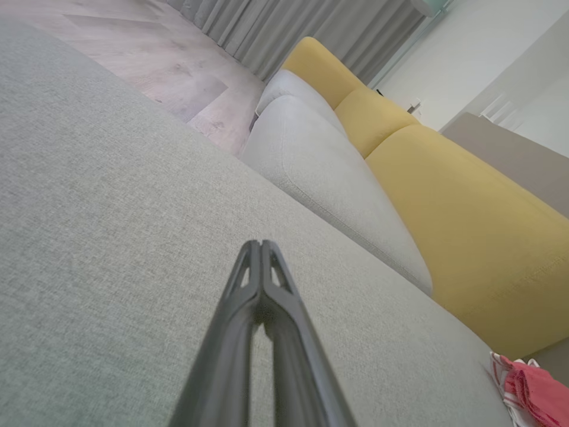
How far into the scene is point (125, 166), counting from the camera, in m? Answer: 0.218 m.
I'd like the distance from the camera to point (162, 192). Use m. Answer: 0.225 m.
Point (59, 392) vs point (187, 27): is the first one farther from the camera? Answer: No.
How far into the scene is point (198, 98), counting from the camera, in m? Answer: 1.581 m.
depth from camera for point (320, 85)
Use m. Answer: 2.636 m.
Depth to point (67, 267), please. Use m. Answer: 0.137 m.
